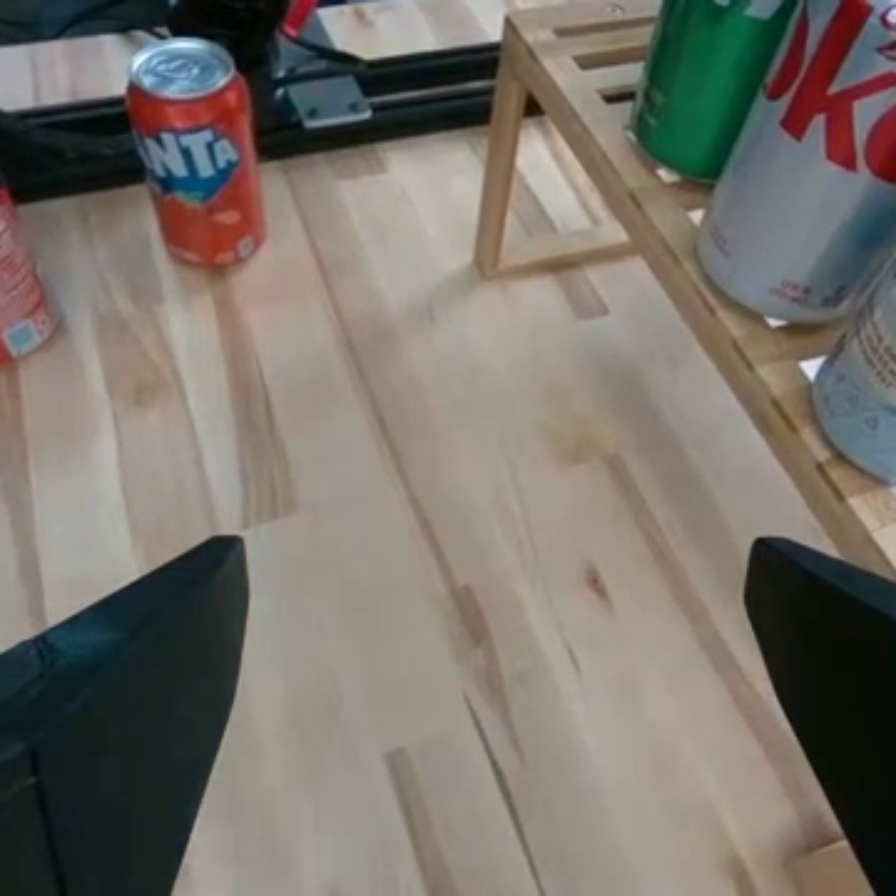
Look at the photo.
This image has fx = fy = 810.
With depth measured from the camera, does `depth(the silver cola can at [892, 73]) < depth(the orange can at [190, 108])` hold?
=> Yes.
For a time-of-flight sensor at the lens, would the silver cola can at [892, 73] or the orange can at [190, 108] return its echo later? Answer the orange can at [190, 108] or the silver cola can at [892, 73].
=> The orange can.
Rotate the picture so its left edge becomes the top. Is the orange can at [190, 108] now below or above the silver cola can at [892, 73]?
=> Above.
